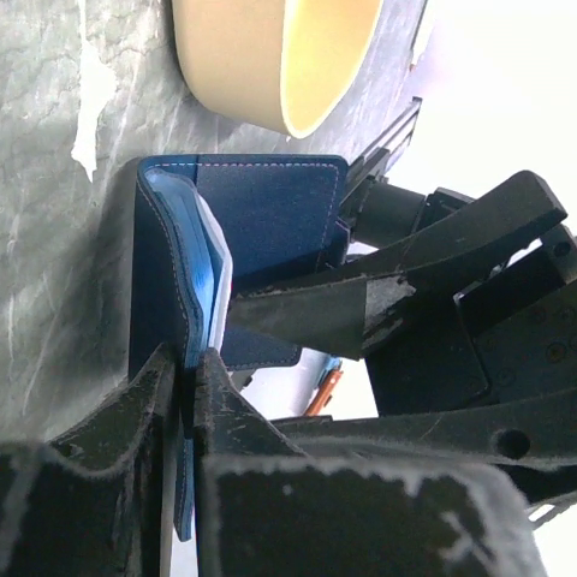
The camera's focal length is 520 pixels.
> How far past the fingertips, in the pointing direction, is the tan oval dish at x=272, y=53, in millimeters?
67
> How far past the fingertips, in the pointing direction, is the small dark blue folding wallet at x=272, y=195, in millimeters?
65
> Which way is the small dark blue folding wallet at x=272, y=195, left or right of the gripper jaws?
right
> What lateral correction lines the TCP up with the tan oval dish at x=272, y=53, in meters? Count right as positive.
0.023
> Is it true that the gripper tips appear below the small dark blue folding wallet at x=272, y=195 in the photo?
yes
